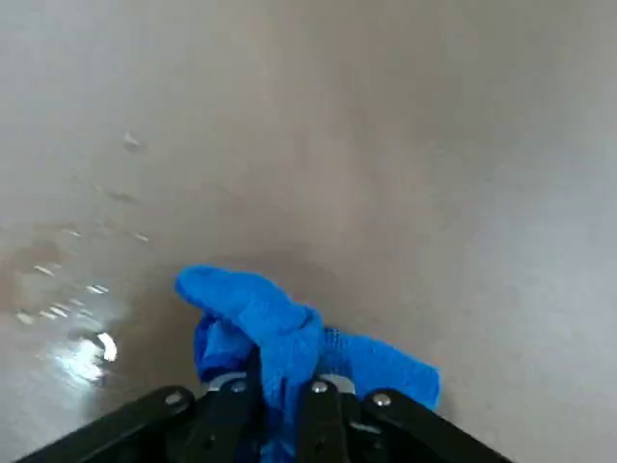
Euclidean the surface at [295, 225]–the surface at [335, 85] ... 72 millimeters
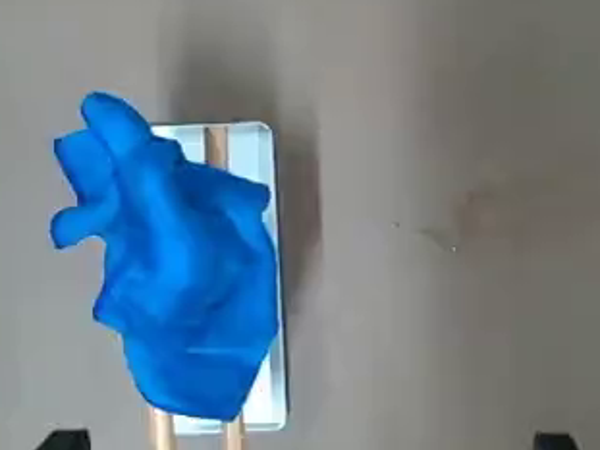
Euclidean the surface at [240, 182]–the blue rag at pixel [174, 259] ... 64 millimeters
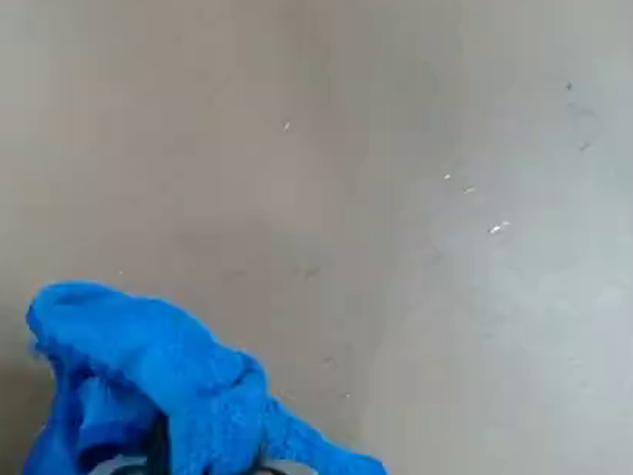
Euclidean the rag at pixel [157, 393]–the surface at [262, 373] ... 24 millimeters
